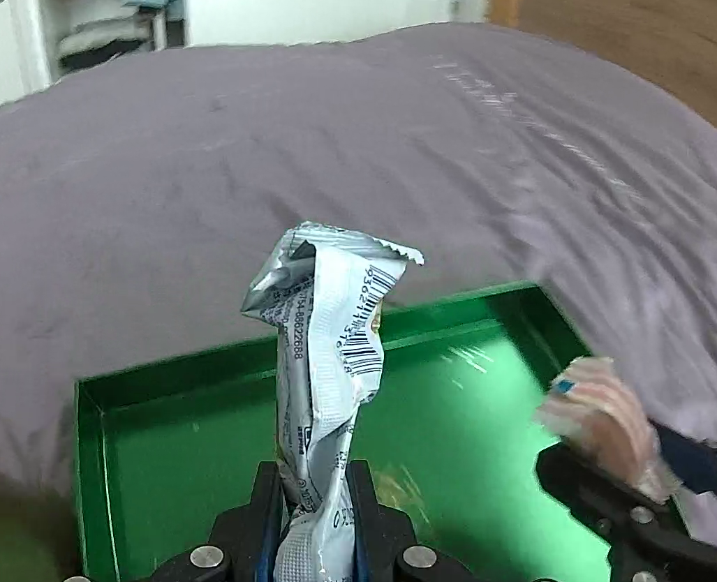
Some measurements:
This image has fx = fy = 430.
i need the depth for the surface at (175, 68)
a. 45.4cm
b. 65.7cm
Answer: b
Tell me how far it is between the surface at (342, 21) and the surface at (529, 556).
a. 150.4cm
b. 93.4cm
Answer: a
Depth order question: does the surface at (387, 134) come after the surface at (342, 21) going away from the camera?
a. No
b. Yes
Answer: a
